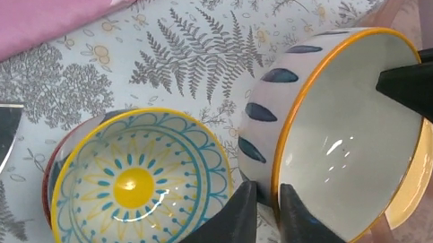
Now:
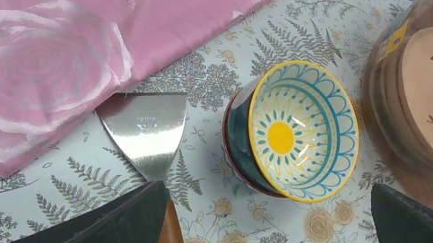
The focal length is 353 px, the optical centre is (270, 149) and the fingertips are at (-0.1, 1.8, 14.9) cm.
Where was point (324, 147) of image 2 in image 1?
[190, 203]
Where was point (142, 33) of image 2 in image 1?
out of view
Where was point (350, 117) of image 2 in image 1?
[224, 177]
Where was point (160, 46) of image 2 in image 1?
out of view
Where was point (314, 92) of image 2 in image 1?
[183, 140]
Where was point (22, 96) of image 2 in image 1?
out of view
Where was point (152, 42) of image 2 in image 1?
out of view
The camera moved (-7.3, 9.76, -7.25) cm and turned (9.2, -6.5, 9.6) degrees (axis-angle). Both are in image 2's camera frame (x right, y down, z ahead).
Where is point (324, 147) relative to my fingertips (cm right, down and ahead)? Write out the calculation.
Match in image 1: (190, 203)
Lens distortion: small
With the camera's turn undone = (190, 203) rotated by (-9.2, 6.5, -9.6) degrees = (244, 271)
Parallax in y = 271 - 147 = 124 px
Pixels from centre = 271 - 149 = 122 px
Depth = (focal length × move down - pixels from centre × move ahead) / parallax = (353 × 9.76 - 122 × (-7.25)) / 124 = (3445.28 - (-884.5)) / 124 = 4329.78 / 124 = 34.9 cm
Right of the camera = (x - centre x) × depth / focal length = (324 - 270) × 34.9 / 353 = 5.3 cm
Down from the camera = (y - centre y) × depth / focal length = (147 - 149) × 34.9 / 353 = -0.2 cm
Offset = (right, down, depth) - fingertips = (5.3, -0.2, 34.9) - (-0.1, 1.8, 14.9) = (5.4, -2.0, 20.0) cm
Would closing now pinch that exact spot? no
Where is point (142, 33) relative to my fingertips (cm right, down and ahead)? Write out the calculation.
Match in image 1: out of view, so can't triangulate
Estimated depth ≈ 34.4 cm
Right of the camera ≈ -12.6 cm
Down from the camera ≈ -11.4 cm
Offset = (right, down, depth) - fingertips = (-12.6, -11.4, 34.4) - (-0.1, 1.8, 14.9) = (-12.5, -13.2, 19.5) cm
Would closing now pinch that exact spot? no
